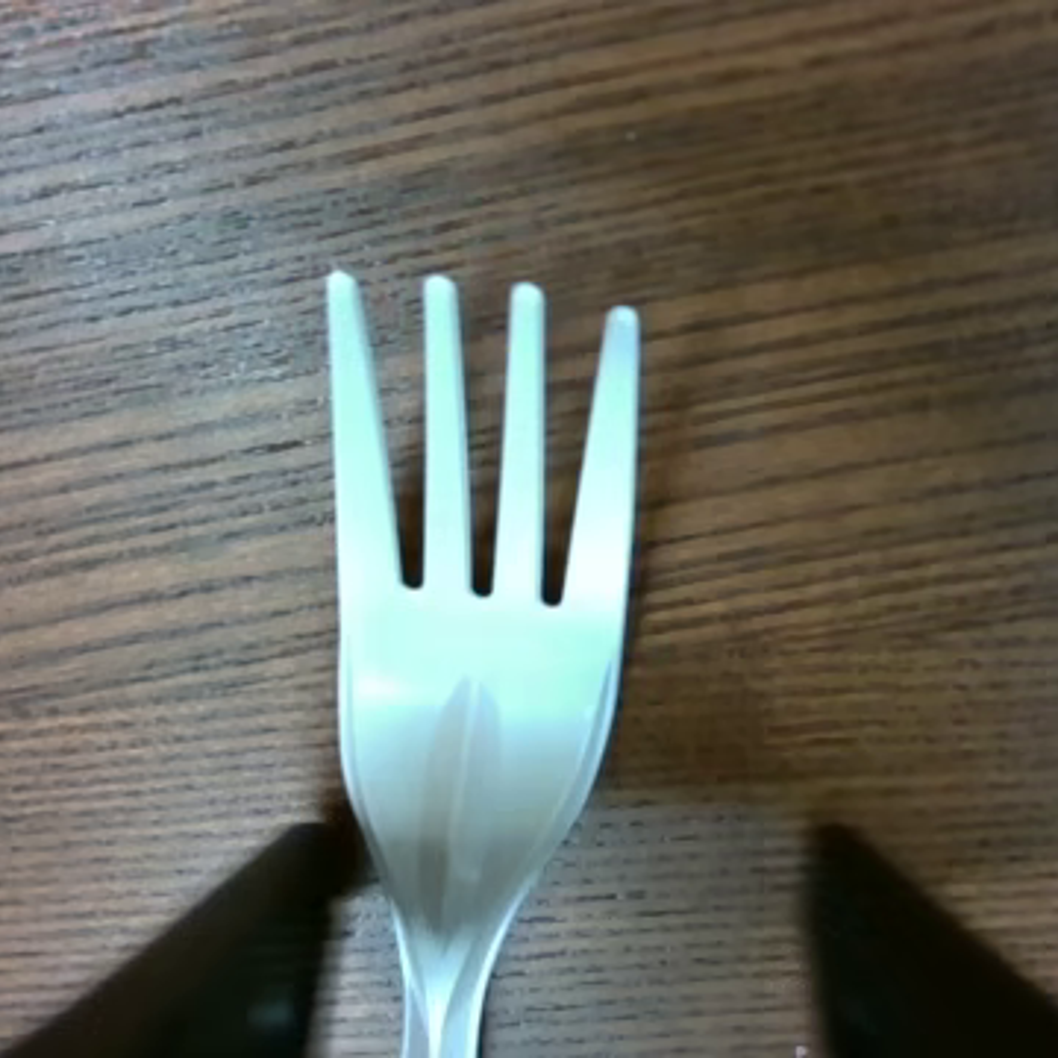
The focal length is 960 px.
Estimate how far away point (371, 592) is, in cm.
9.0
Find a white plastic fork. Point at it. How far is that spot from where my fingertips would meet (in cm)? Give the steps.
Where the fingertips would meet: pixel (569, 870), depth: about 9.5 cm
White plastic fork: pixel (480, 674), depth: about 8.9 cm
Forward = object depth - fingertip depth = 8.9 - 9.5 = -0.6 cm
Right of the fingertips: about -0.8 cm
Down from the fingertips: about -2.0 cm
Total distance = sqrt(forward^2 + right^2 + down^2) = sqrt((-0.6)^2 + (-0.8)^2 + (-2.0)^2) = 2.2 cm
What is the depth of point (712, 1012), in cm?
10.5
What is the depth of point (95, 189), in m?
0.085
